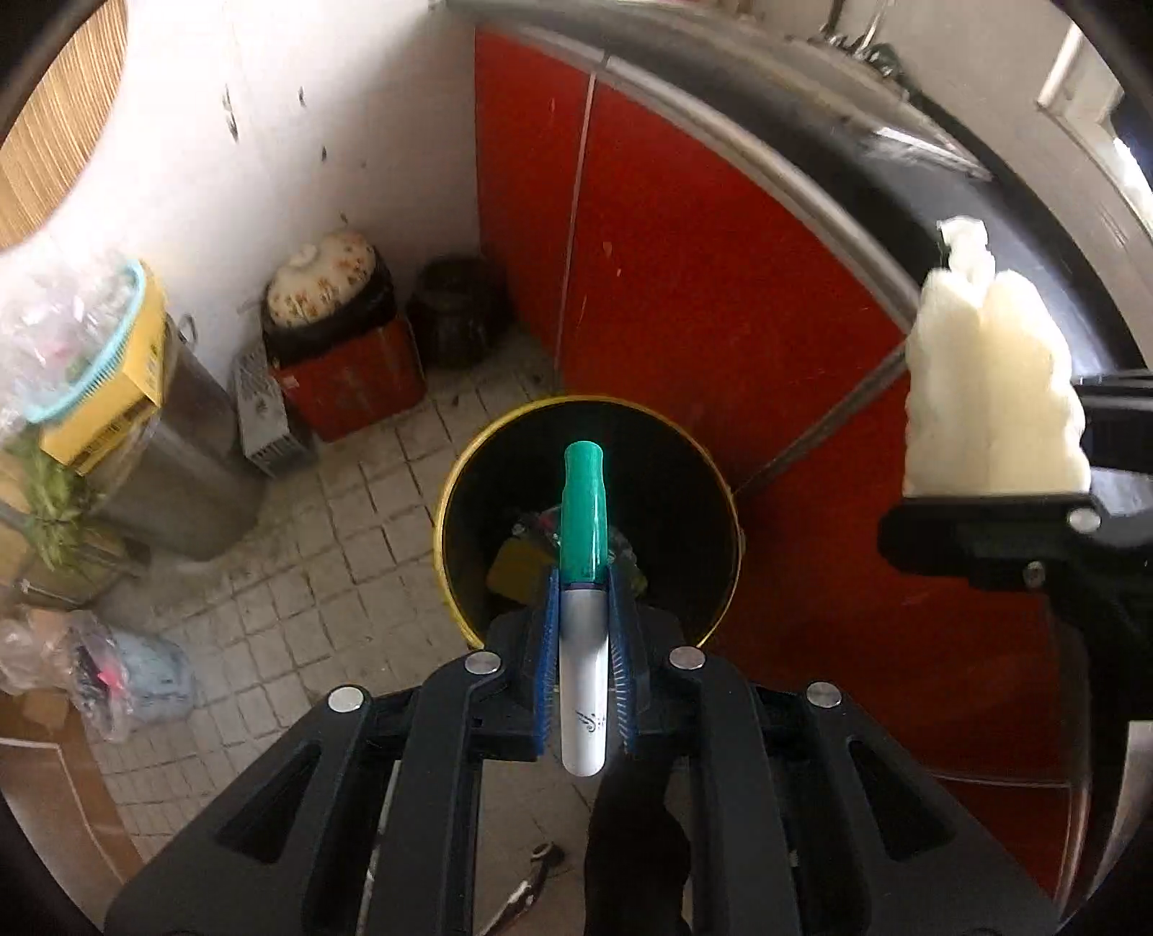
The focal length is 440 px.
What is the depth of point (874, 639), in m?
0.327
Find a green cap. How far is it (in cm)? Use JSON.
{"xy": [582, 502], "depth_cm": 13.2}
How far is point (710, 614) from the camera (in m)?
0.344
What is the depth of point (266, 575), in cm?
74.1
